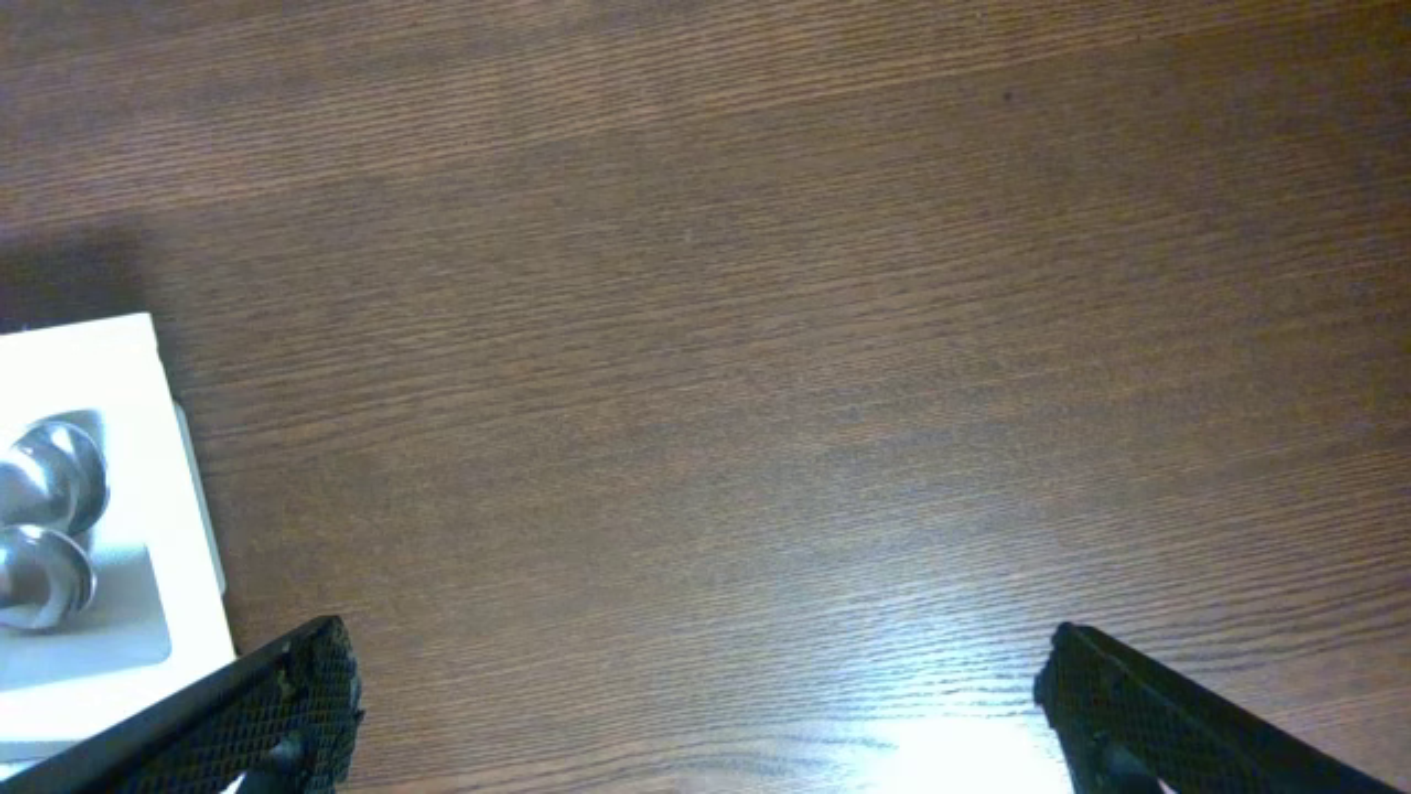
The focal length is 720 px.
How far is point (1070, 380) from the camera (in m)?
0.299
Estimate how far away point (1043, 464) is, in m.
0.300
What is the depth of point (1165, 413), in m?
0.302
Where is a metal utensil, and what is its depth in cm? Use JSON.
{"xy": [47, 570], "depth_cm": 24.8}
